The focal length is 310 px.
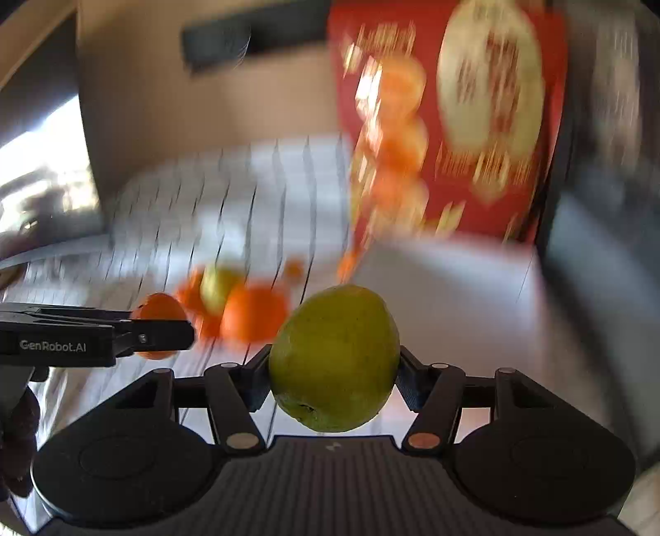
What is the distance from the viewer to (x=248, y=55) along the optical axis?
321 millimetres

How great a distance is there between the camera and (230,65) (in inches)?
13.01

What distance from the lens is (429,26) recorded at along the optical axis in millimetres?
228

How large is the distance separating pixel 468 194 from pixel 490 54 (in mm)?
163

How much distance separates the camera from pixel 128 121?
395mm

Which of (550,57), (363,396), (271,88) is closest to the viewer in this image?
(363,396)

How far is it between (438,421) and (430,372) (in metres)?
0.030

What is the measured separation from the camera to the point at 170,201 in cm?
45.1

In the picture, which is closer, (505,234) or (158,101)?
(505,234)

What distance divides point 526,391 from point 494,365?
22.6cm

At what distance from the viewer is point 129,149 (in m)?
0.427

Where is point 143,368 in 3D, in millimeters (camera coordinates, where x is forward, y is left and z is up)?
(311, 233, -110)

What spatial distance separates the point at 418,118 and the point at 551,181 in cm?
20.3

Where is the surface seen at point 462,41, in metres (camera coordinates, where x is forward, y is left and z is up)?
(0.224, -0.130, 0.242)

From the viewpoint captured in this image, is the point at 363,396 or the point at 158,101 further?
the point at 158,101

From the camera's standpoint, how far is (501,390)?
7.2 centimetres

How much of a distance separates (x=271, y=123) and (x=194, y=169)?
154 mm

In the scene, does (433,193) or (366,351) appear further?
(433,193)

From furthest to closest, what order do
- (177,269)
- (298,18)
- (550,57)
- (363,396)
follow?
(177,269)
(298,18)
(550,57)
(363,396)

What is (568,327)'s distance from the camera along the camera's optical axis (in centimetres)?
28.0

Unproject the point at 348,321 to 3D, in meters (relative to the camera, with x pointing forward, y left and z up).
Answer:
(0.106, -0.005, -0.015)

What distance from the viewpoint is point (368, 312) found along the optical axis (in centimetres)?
11.2

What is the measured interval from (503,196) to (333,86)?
0.870ft
